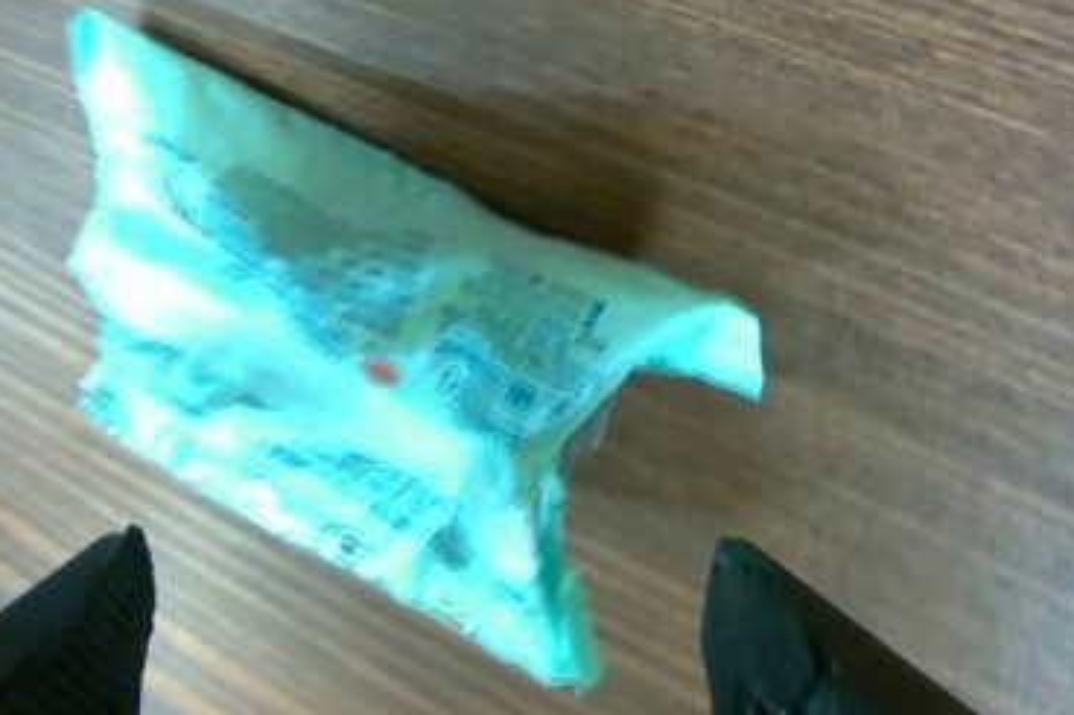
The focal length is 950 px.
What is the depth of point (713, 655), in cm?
9.1
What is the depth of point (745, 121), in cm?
13.3
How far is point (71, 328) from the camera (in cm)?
21.9
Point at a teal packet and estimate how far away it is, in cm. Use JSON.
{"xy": [366, 348], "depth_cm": 13.4}
